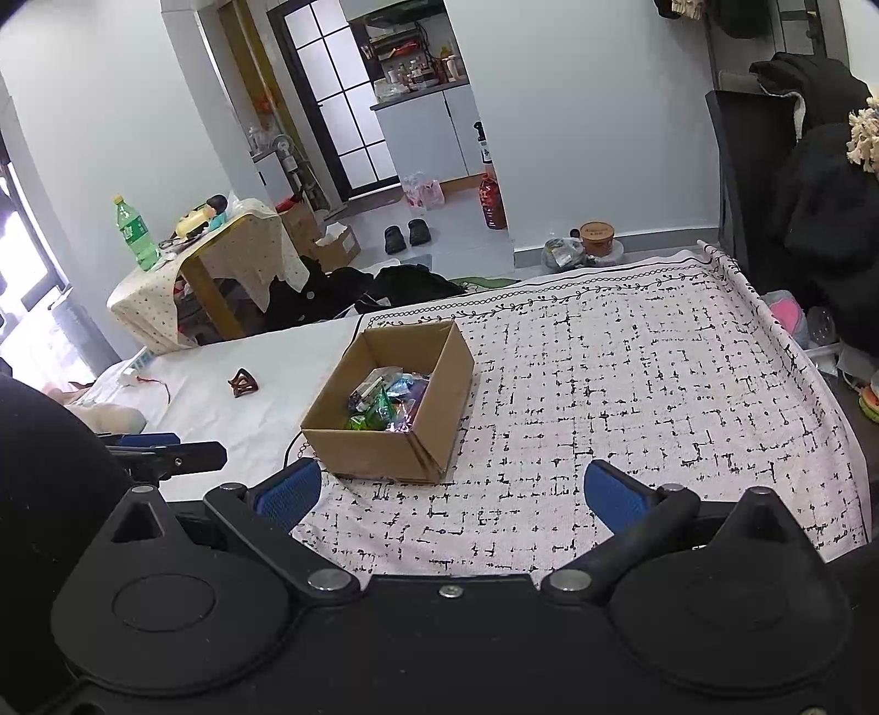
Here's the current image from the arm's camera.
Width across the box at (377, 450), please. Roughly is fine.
7 inches
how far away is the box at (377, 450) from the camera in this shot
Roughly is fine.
18 inches
